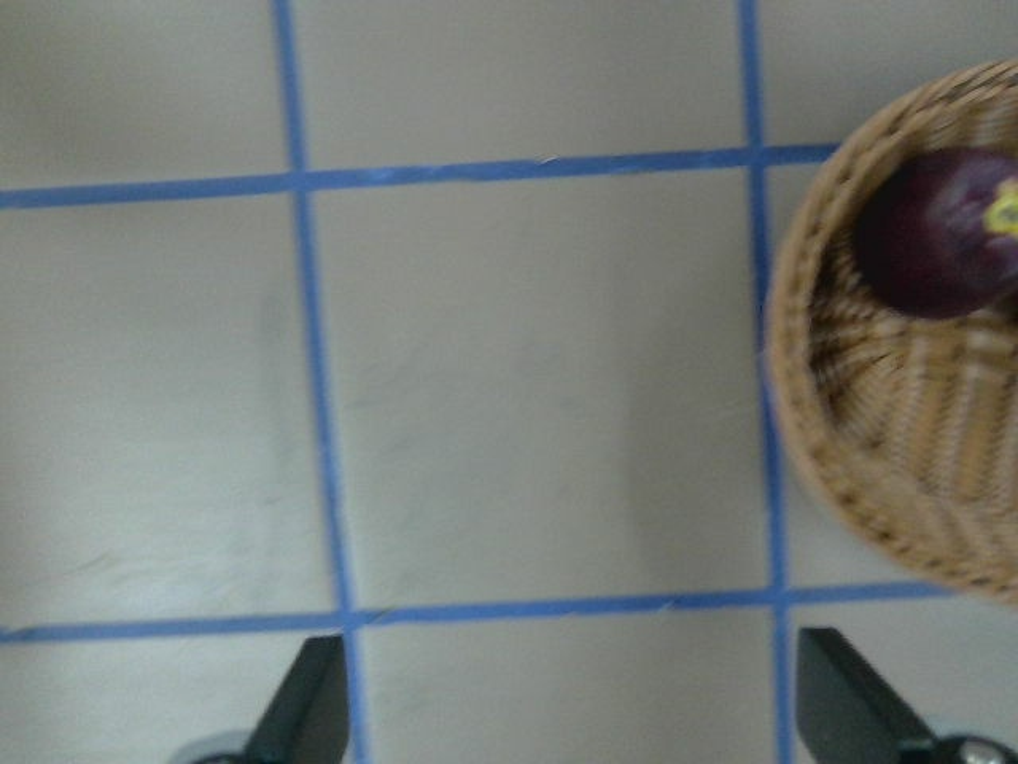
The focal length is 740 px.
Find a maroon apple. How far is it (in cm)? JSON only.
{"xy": [940, 231], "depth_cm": 33.0}
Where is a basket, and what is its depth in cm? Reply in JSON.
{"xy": [867, 462], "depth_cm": 37.7}
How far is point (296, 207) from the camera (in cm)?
38.1
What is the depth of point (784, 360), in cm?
31.9
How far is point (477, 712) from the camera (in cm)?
41.1
